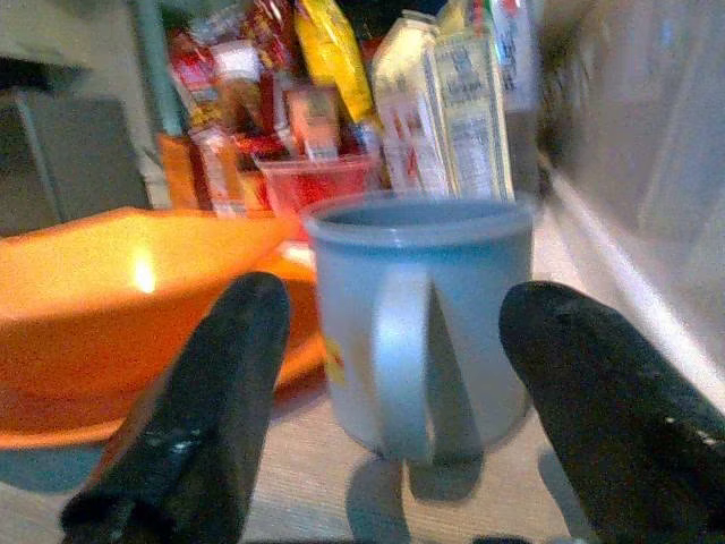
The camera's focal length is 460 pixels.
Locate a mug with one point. (419, 319)
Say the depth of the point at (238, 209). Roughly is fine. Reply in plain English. Looking through the camera, the point at (238, 209) is about 23 inches away.
